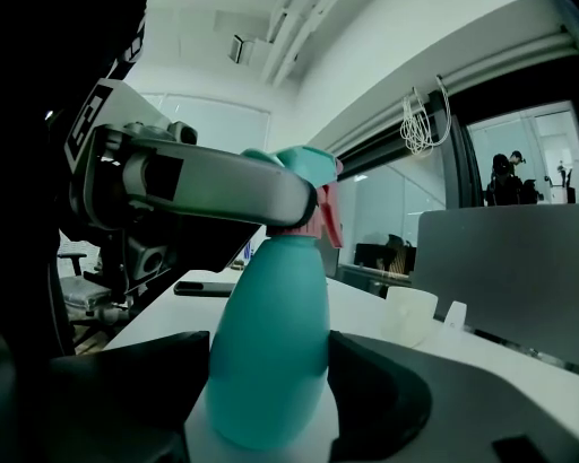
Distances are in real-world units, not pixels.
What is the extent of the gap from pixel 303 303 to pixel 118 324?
5.238 feet

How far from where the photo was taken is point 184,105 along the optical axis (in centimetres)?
143.1

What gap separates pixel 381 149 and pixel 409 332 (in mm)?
1442

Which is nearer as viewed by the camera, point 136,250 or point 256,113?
point 136,250

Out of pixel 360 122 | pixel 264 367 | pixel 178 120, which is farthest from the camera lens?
pixel 178 120

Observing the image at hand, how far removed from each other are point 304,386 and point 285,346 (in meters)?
0.027

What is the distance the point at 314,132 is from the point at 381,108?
550 mm

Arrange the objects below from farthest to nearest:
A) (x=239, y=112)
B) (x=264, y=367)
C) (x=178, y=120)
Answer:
(x=239, y=112) > (x=178, y=120) > (x=264, y=367)

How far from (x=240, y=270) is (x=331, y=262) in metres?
0.403

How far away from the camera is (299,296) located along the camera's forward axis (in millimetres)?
69

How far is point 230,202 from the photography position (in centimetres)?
6.3

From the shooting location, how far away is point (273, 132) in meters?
1.762

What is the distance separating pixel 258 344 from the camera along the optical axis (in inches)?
2.37

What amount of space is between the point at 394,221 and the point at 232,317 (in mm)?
1407

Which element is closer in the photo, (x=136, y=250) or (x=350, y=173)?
(x=136, y=250)

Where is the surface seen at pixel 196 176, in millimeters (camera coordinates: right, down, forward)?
(-36, -22, 60)

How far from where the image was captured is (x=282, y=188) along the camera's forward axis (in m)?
0.068

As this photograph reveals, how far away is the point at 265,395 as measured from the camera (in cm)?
5.5

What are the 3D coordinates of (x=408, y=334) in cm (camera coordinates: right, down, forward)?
(17.6, 14.2, 19.7)

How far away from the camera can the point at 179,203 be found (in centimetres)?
6.2

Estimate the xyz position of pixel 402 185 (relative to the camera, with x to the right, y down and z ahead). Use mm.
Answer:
(836, -350, 1171)

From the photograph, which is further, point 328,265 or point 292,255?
point 328,265

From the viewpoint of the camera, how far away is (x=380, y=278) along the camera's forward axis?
1.325 m
